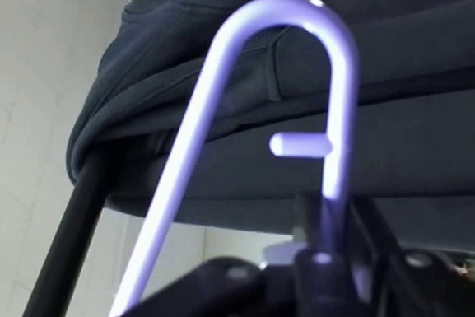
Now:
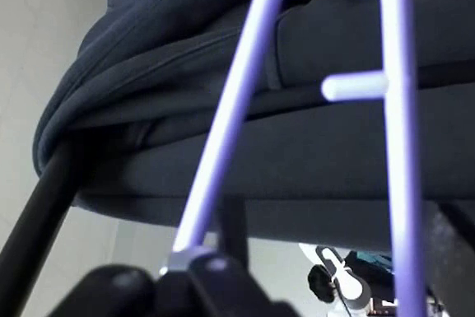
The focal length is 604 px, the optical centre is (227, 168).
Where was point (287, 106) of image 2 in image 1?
[288, 114]
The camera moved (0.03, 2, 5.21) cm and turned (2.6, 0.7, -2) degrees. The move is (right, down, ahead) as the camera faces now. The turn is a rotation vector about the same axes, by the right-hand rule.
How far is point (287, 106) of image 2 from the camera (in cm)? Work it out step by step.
Same point in image 1: (288, 114)
Lens distortion: small
Without the rotation = (288, 114) rotated by (-2.6, -0.7, 2) degrees = (282, 144)
Parallax in y = 144 - 106 = 38 px
Pixels from centre = 144 - 168 = -24 px
Depth = (focal length * move down - pixels from centre * move ahead) / parallax = (604 * 2 - (-24) * 5.21) / 38 = (1208 - (-125.04)) / 38 = 1333.04 / 38 = 35.1 cm
